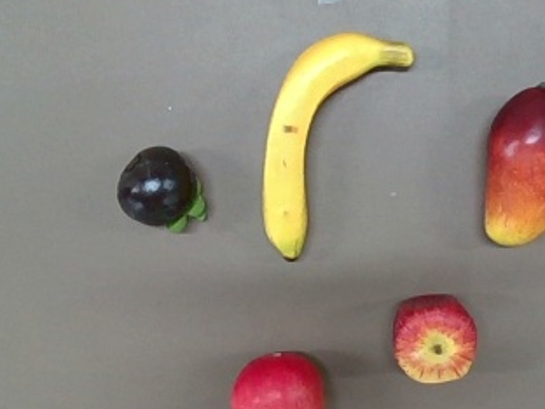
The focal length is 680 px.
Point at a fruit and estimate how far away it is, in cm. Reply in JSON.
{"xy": [530, 144], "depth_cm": 48.3}
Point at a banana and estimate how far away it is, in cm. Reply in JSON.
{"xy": [344, 56], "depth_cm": 50.4}
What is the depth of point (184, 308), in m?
0.581
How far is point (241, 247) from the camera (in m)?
0.568
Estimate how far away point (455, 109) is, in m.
0.538
